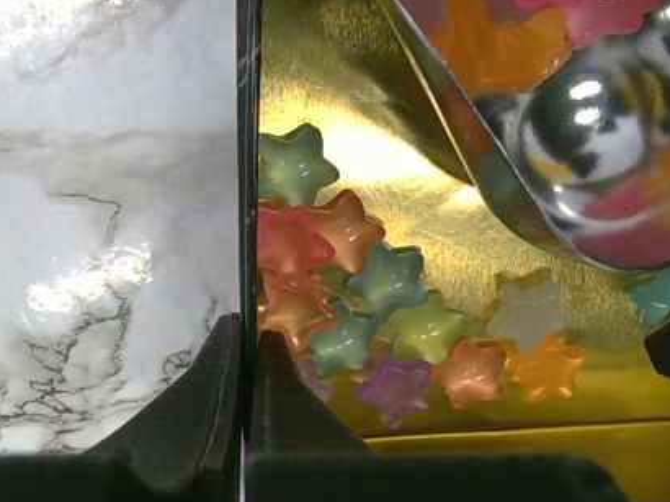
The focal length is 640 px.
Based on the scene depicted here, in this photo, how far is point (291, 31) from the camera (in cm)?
14.6

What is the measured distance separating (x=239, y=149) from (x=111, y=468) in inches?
4.91

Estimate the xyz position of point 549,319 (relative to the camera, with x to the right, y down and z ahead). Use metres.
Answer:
(0.059, 0.019, 0.181)

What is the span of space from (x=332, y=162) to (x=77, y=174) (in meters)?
0.063

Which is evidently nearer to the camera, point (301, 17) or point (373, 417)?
point (301, 17)

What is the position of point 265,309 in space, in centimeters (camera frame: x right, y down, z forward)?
(-1.8, 1.5, 16.6)

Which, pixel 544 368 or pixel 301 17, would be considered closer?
pixel 301 17

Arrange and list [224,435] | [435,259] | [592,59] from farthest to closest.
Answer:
[435,259] > [592,59] > [224,435]

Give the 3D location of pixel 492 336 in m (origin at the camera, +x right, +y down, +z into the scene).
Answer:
(0.043, 0.024, 0.180)

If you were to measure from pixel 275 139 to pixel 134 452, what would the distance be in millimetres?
93

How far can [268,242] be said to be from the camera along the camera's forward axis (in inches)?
6.29

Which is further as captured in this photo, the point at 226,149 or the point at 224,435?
the point at 226,149

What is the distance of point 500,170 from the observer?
149mm

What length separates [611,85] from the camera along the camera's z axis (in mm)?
142

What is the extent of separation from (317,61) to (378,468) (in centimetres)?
12.9

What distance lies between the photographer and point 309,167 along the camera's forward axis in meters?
0.157

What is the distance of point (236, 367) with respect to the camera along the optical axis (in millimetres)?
114

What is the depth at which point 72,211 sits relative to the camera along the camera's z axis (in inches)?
6.15

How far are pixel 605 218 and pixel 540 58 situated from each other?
0.123ft

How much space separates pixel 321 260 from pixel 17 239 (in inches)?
3.05

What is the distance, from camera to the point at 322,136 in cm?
15.5

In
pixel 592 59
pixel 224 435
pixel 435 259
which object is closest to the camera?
pixel 224 435

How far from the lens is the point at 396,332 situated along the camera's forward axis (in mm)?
176
